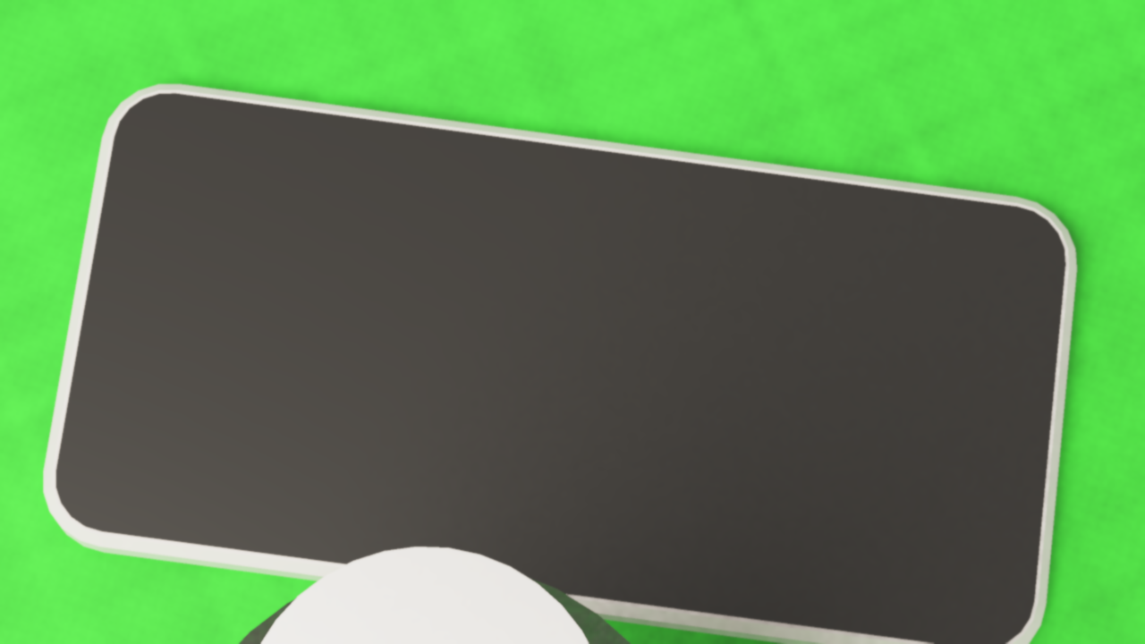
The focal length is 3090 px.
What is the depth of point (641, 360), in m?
0.484
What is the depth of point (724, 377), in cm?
48.4
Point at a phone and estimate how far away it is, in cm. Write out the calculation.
Pixel: (565, 370)
Edge pixels: (73, 309), (1060, 441)
Apparent span = √((1060 - 73)² + (441 - 309)²) = 996 px
Real span ≈ 15.6 cm
Depth = focal length · real span / apparent span = 3090 · 15.6 / 996 = 48.4 cm
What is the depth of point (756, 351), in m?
0.485
